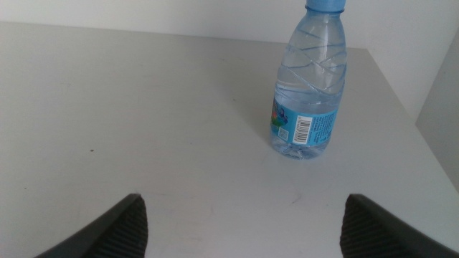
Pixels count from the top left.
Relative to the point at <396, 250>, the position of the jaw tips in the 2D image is higher.
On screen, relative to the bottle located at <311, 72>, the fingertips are lower.
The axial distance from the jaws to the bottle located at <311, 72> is 18.1 cm.
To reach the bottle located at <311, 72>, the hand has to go right.
